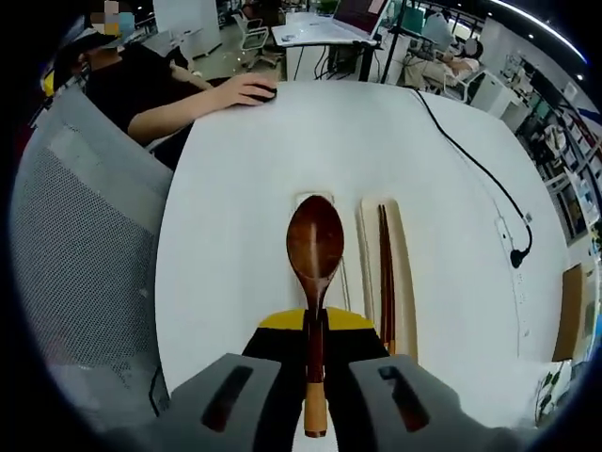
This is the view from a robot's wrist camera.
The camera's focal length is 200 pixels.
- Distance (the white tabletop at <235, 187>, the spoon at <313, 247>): 18.5 centimeters
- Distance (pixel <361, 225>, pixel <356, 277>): 6.4 centimeters
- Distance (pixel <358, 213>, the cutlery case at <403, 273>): 9.7 centimeters
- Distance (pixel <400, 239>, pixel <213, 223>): 23.7 centimeters
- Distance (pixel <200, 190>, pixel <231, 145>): 10.0 centimeters
